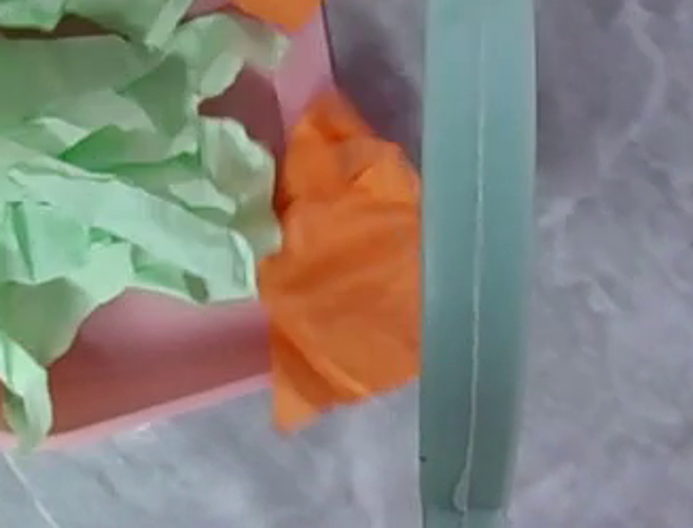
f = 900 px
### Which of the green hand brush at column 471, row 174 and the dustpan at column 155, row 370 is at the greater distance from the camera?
dustpan

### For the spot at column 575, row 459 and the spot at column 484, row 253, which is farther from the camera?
spot at column 575, row 459

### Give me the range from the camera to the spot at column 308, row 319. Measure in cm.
22.7

